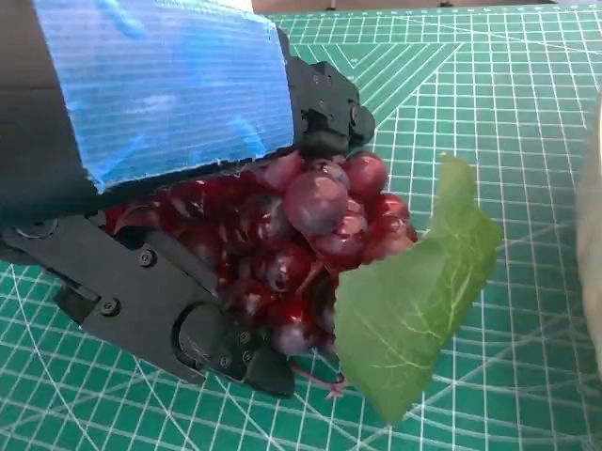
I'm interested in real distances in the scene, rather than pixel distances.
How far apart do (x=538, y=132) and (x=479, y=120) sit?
0.027m

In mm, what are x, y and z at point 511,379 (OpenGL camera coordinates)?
(68, -49, -118)

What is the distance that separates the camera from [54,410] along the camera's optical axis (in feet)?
0.436

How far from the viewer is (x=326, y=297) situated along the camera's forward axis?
0.387 feet

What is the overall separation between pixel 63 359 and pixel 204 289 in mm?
95

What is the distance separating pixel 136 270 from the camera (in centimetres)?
7.7

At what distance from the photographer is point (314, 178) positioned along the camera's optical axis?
113 mm

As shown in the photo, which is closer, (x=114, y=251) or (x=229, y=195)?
(x=114, y=251)

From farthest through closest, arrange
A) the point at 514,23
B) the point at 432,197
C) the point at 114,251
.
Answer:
the point at 514,23, the point at 432,197, the point at 114,251

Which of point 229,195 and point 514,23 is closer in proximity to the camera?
point 229,195

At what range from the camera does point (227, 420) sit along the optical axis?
12.3 cm

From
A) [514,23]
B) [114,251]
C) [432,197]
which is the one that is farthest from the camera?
[514,23]

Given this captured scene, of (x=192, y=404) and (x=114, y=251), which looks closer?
(x=114, y=251)

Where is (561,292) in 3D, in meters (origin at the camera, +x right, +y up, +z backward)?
(0.094, -0.023, -0.131)

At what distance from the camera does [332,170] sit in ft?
0.388

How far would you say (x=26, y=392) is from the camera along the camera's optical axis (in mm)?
138

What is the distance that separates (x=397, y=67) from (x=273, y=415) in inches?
7.88

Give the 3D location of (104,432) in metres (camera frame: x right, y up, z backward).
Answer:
(-0.067, -0.071, -0.126)

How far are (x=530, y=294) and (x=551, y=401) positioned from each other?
0.036 metres

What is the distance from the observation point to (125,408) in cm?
13.0

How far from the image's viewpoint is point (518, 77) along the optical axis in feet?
0.659

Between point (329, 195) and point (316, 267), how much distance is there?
0.025 m

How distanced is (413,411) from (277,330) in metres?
0.051
